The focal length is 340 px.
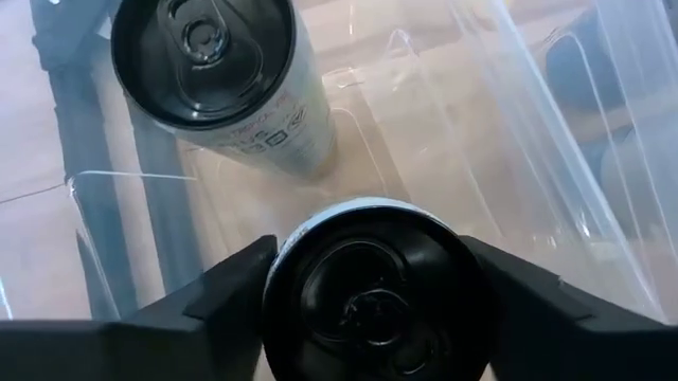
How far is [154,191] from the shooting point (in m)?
0.252

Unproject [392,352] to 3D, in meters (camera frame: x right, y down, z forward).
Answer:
(0.012, 0.036, 0.077)

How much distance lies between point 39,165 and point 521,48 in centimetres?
37.4

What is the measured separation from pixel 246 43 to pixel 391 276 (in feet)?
0.243

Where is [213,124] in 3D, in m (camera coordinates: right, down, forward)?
(-0.035, -0.019, 0.095)

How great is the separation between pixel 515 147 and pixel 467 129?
0.036 m

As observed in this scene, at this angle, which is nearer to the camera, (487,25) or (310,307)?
(310,307)

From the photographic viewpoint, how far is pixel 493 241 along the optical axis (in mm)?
239

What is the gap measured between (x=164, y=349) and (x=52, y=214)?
0.283 metres

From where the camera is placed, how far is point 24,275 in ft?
0.824

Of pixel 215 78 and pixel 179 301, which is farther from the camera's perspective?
pixel 215 78

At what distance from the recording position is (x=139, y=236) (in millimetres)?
246

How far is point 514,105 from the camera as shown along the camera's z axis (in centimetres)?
24.6

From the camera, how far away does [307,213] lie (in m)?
0.248

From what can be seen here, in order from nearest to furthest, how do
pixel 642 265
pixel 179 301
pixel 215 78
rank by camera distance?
pixel 179 301, pixel 215 78, pixel 642 265

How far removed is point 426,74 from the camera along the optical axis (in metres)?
0.251

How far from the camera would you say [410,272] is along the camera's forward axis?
79mm

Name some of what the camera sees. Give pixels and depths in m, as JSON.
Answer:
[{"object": "black can", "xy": [370, 296], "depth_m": 0.077}]
